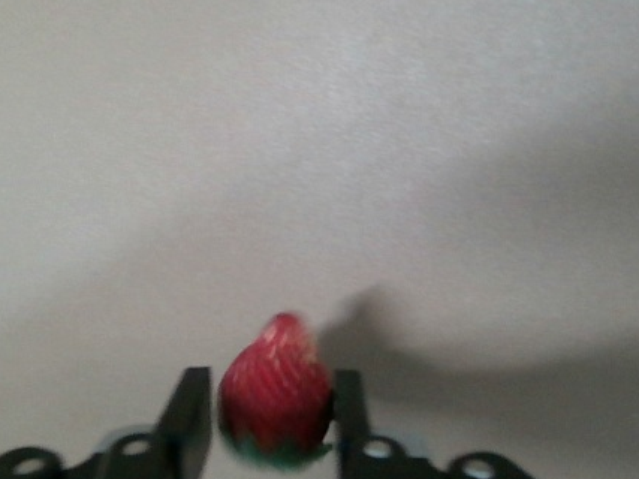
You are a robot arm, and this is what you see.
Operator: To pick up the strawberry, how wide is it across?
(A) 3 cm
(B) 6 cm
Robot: A
